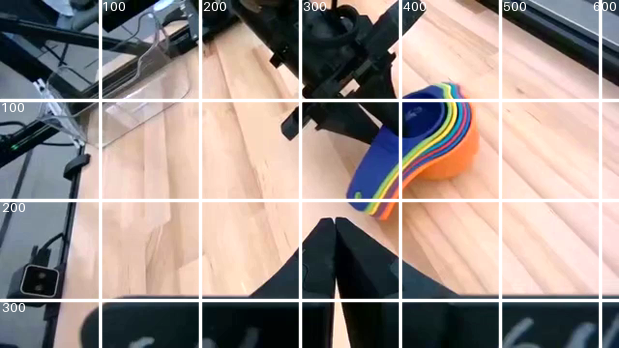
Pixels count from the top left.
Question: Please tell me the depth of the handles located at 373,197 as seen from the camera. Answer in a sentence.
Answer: The depth of the handles located at 373,197 is 29 centimetres.

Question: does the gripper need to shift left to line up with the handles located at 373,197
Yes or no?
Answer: no

